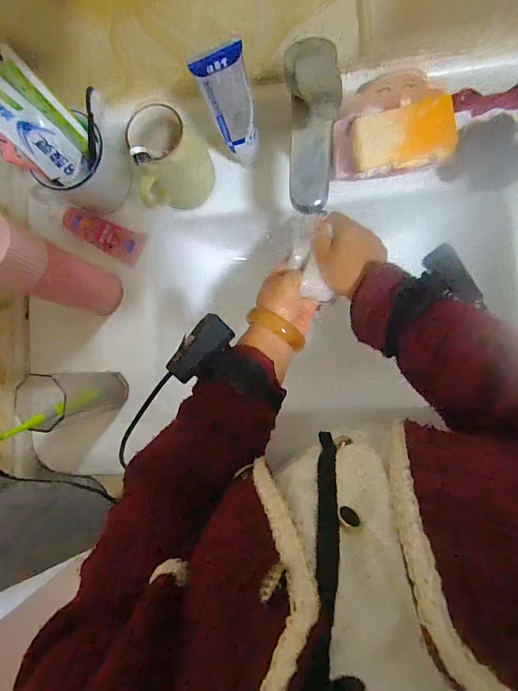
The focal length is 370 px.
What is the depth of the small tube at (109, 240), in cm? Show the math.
Endpoints: (63, 213), (141, 253)
True size ≈ 12.1 cm
Size in the image = √((141 - 63)² + (253 - 213)²) = 88 px
Depth = focal length · true size / size in the image = 370 · 12.1 / 88 = 50.9 cm
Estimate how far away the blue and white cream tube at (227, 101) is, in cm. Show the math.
Endpoints: (201, 55), (251, 162)
True size ≈ 12.8 cm
Size in the image = √((251 - 201)² + (162 - 55)²) = 118 px
Depth = focal length · true size / size in the image = 370 · 12.8 / 118 = 40.1 cm
